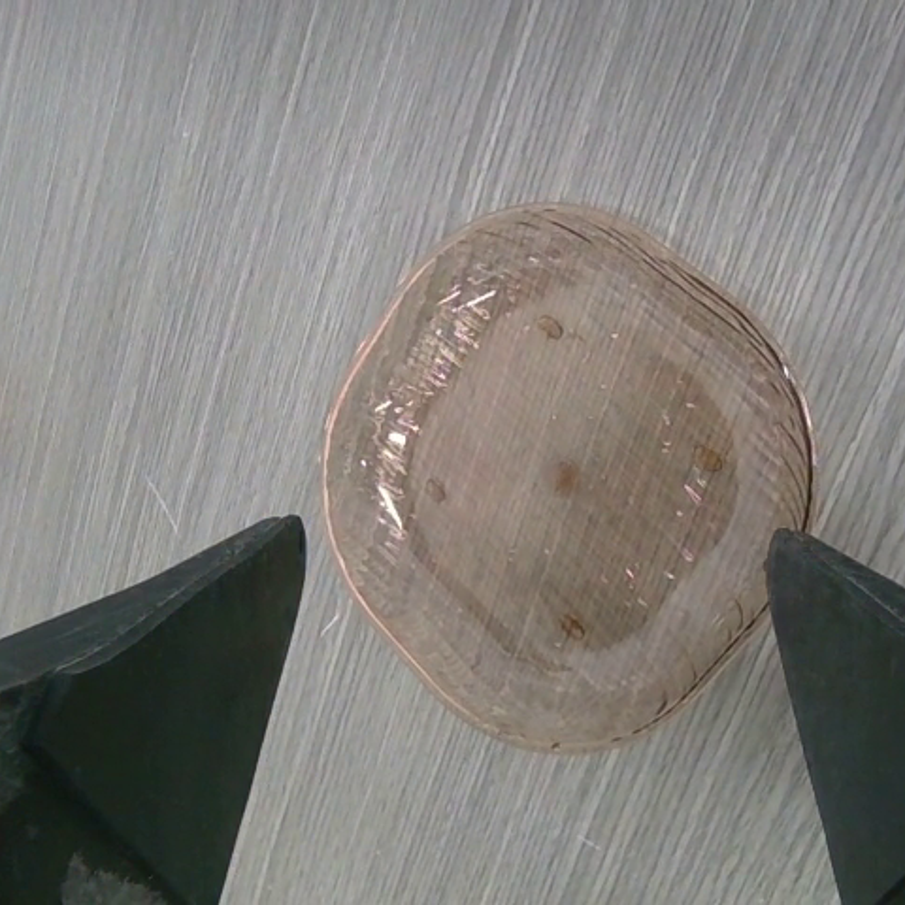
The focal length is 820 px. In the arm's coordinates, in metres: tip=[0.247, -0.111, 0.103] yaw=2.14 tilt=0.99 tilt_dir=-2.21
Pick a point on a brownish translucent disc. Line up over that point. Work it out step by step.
Brownish translucent disc: pixel (572, 447)
Going straight down, the gripper lands at: (690, 520)
Gap right in the image ~ -0.036 m
Gap up in the image ~ 0.020 m
Image right, in the arm's axes = (cos(yaw), sin(yaw)) = (cos(2.14), sin(2.14)) = (-0.539, 0.842)
Image up, in the arm's axes = (-sin(yaw), cos(yaw)) = (-0.842, -0.539)
Move = gap right * image right + gap up * image up = -0.036 * (-0.539, 0.842) + 0.020 * (-0.842, -0.539) = (0.003, -0.041) m
Target = tip + move = (0.247, -0.111) + (0.003, -0.041) = (0.250, -0.152) m
Distance to move = sqrt(0.003**2 + (-0.041)**2) = 0.041 m
Lined up to begin with (within 0.02 m)? 0.041 >= 0.02, so no
